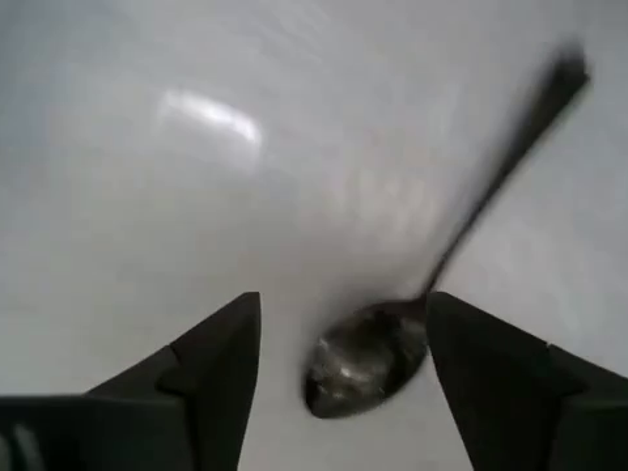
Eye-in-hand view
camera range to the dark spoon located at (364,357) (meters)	0.20
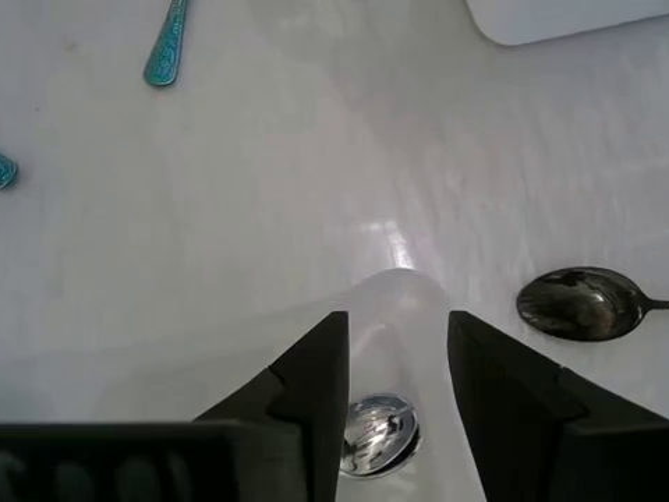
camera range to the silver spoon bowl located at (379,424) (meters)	0.21
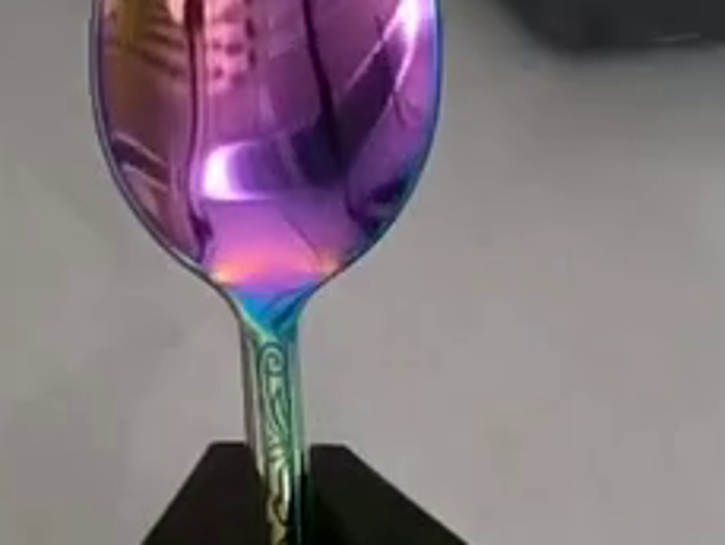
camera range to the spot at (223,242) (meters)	0.10
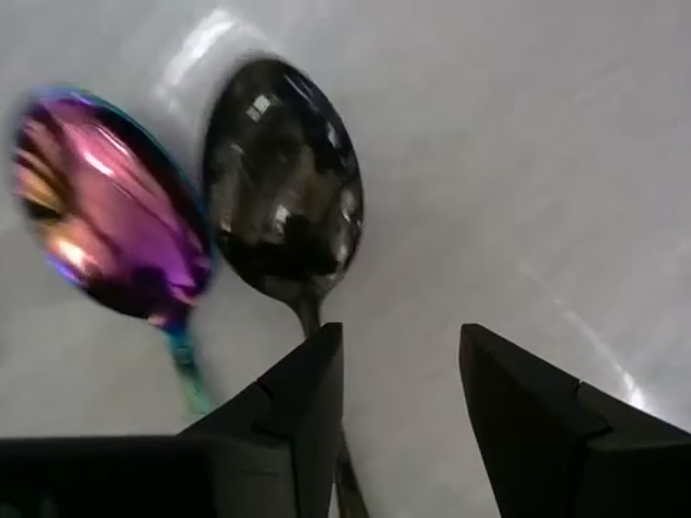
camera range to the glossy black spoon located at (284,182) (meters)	0.15
